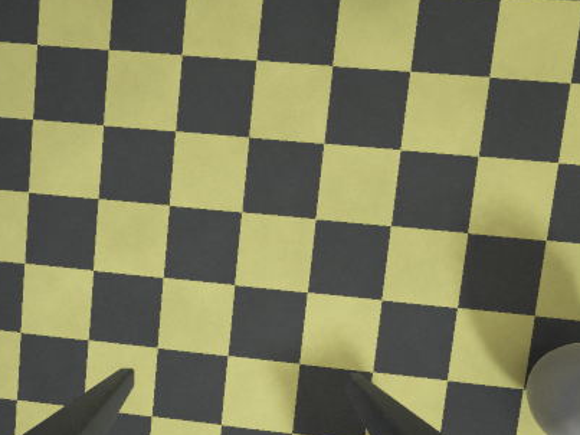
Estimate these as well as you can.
the ball sideways correction: 6.9 inches right
Cam-frame gripper up/down to face the ball: Down
side shift to align with point [183, 146]: 1.5 inches left
point [230, 167] position wrt fingertips: 0.3 inches left, then 3.8 inches up, then 4.9 inches forward
jaw tips to the ball forward along the tool axis: 2.4 inches
